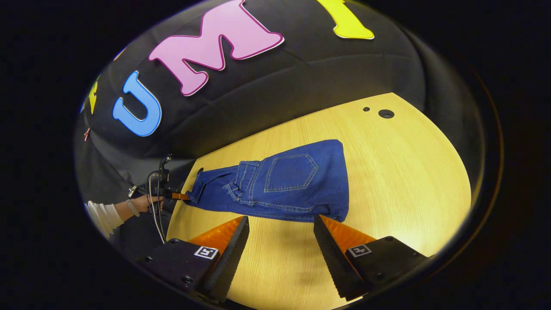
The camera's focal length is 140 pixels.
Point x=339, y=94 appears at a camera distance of 40 centimeters.
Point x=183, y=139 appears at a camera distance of 56 centimeters.
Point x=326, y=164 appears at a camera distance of 30 centimeters.
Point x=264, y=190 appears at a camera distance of 34 centimeters.
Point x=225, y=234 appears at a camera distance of 10 centimeters.
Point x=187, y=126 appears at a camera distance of 49 centimeters.
